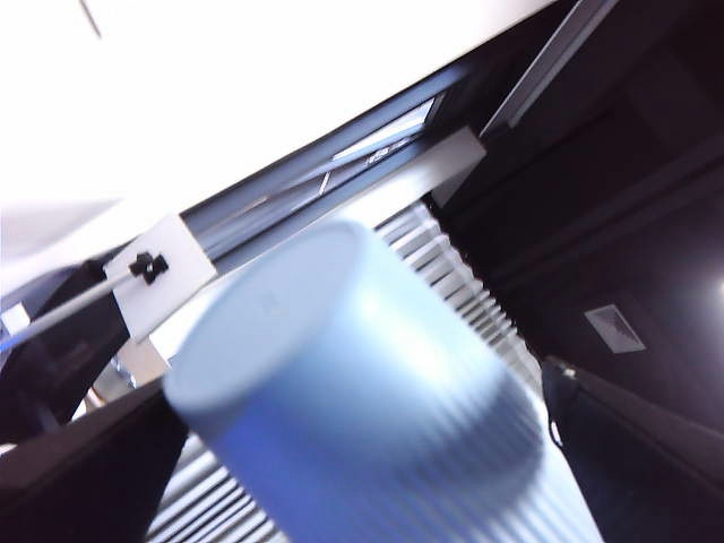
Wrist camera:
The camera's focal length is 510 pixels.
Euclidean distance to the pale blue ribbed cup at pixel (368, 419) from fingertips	1.6 inches
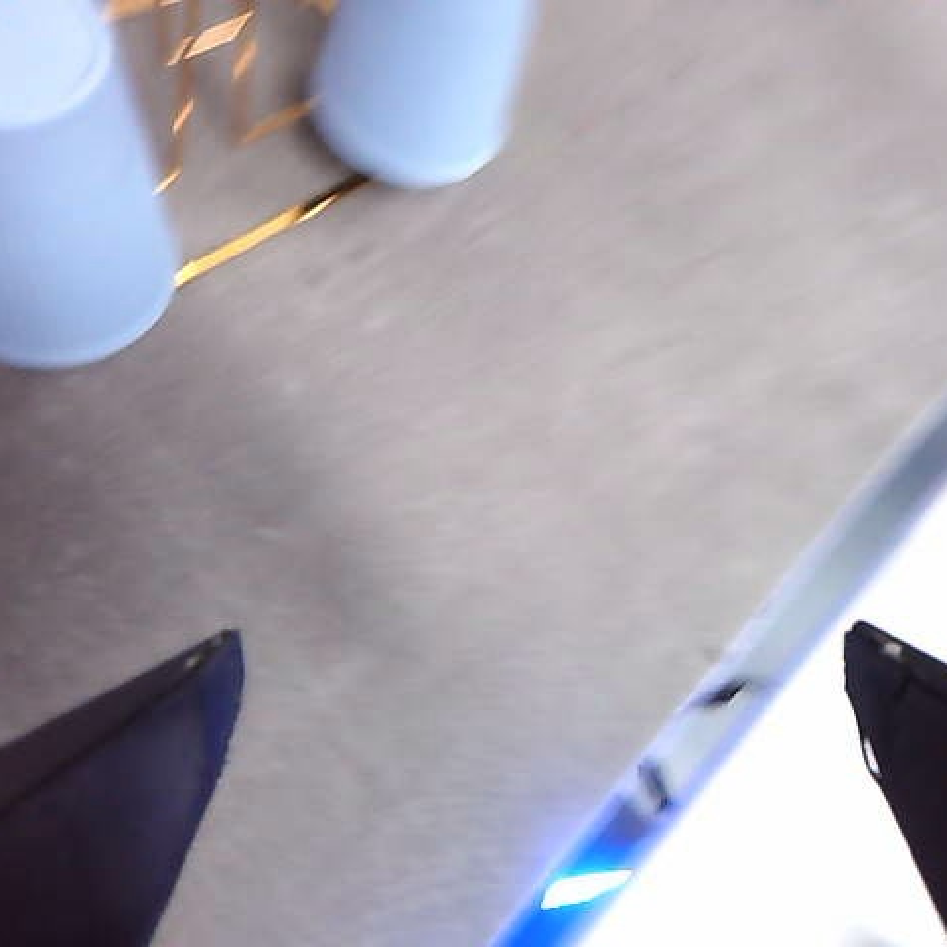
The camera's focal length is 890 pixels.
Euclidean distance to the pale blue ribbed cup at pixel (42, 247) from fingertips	8.6 inches
